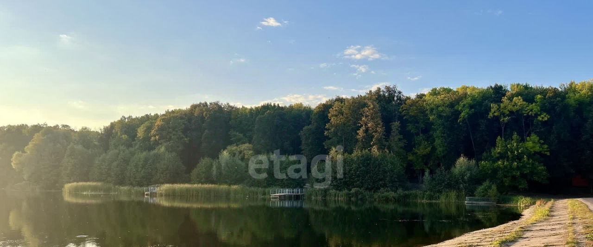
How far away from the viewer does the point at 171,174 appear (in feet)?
200

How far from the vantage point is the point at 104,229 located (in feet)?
76.1

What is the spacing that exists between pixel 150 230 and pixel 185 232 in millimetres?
2320

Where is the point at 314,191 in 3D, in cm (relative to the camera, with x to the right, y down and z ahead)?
(204, 775, 4809)

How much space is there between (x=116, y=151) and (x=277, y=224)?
48.3m

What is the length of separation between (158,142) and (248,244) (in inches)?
2210

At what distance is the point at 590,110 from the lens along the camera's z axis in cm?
4550

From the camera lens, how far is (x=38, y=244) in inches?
718

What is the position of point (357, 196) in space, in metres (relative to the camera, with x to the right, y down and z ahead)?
(6.70, 8.00, 46.16)

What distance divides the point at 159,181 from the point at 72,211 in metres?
27.7

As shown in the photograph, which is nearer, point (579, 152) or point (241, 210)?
point (241, 210)

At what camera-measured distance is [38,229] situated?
23.0m

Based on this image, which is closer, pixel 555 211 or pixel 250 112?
pixel 555 211

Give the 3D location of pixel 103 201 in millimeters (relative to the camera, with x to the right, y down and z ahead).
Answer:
(-19363, 7857, 42125)

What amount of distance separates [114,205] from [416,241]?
28838mm

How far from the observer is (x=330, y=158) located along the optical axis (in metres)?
50.0

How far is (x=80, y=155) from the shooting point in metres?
68.9

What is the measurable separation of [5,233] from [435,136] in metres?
43.7

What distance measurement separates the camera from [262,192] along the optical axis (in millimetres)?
49469

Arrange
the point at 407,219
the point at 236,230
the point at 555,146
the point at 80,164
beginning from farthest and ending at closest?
the point at 80,164
the point at 555,146
the point at 407,219
the point at 236,230

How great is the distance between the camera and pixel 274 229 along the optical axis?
23641 mm

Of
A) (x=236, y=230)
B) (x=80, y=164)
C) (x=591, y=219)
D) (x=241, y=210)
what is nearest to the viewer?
(x=591, y=219)

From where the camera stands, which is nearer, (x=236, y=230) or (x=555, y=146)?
(x=236, y=230)
